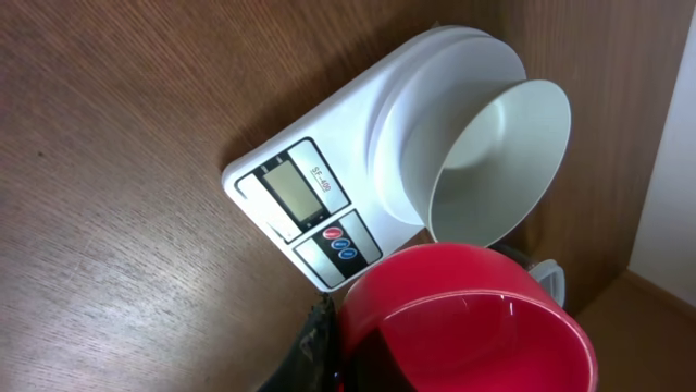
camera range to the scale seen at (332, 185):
24 cm
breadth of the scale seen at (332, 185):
9 cm
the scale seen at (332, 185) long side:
21 cm
